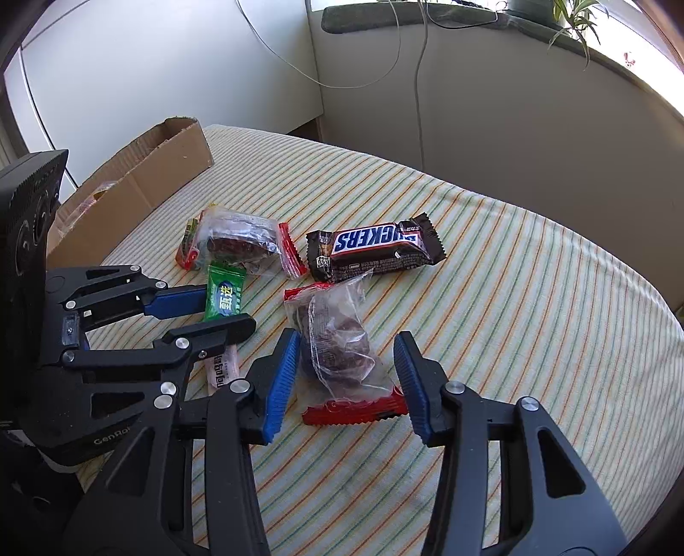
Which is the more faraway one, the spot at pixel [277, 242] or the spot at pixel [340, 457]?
spot at pixel [277, 242]
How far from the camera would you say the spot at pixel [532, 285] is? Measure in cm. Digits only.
13.8
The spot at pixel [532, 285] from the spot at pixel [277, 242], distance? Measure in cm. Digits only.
16.5
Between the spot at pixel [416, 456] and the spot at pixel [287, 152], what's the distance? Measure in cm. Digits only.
28.7
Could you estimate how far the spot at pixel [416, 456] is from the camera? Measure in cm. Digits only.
9.6
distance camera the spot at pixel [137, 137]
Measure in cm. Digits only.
28.4
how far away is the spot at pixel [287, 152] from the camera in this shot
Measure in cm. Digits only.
26.3
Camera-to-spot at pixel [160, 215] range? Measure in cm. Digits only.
23.4
